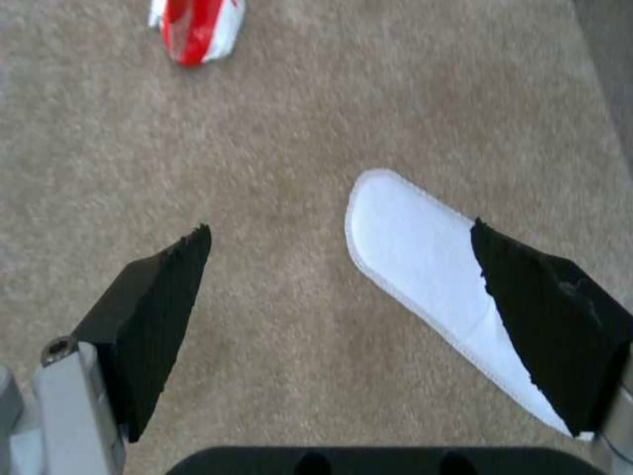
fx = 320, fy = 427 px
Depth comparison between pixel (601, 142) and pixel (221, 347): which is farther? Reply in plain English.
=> Pixel (601, 142) is further away.
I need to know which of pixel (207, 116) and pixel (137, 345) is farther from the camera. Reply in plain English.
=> Farther: pixel (207, 116)
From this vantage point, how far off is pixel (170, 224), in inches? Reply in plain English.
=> Depth: 10.4 inches.
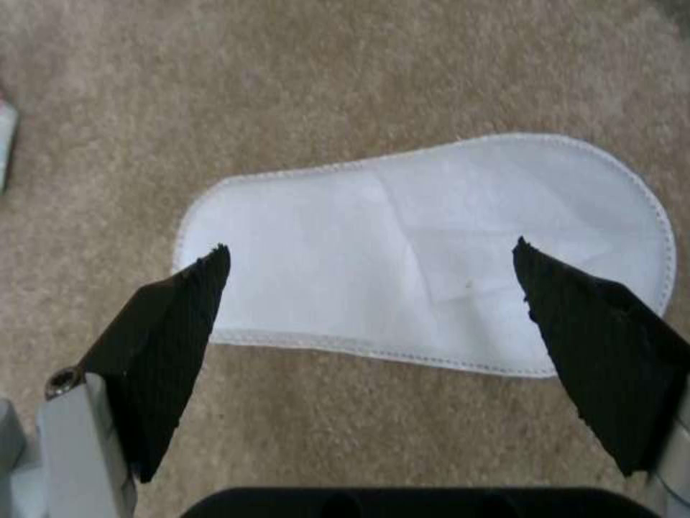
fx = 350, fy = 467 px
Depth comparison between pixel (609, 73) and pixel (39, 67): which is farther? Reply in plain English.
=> Pixel (39, 67) is further away.
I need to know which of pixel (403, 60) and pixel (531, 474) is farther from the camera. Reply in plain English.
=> Farther: pixel (403, 60)
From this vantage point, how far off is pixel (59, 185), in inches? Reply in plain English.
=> Depth: 10.3 inches.
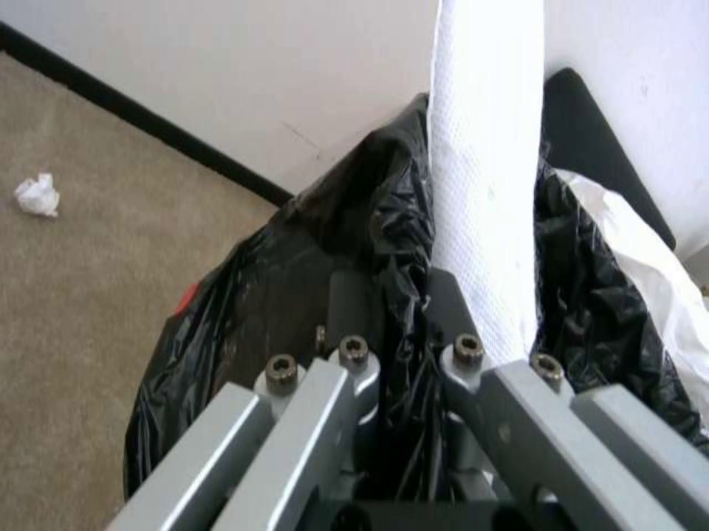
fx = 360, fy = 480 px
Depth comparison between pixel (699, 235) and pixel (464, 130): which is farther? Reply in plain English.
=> Pixel (699, 235) is further away.
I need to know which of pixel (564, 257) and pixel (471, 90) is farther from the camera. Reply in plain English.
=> Farther: pixel (564, 257)
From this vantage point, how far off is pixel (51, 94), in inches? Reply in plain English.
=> Depth: 30.4 inches.
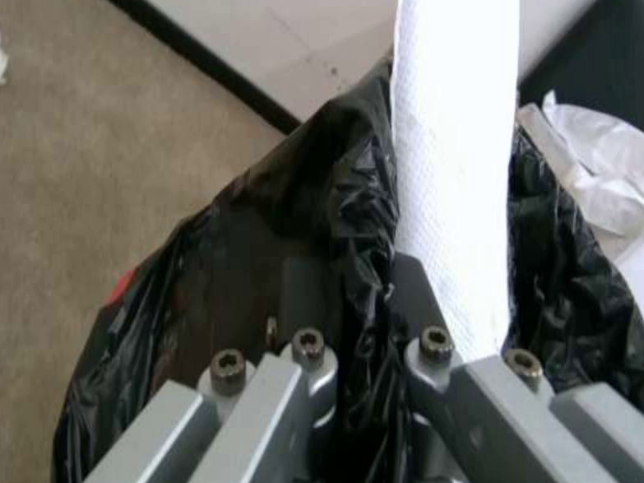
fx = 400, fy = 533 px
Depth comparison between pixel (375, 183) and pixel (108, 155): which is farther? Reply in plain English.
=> Pixel (108, 155) is further away.
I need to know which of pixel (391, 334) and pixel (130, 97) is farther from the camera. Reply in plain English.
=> Farther: pixel (130, 97)
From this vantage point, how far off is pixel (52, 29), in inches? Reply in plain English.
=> Depth: 26.8 inches.
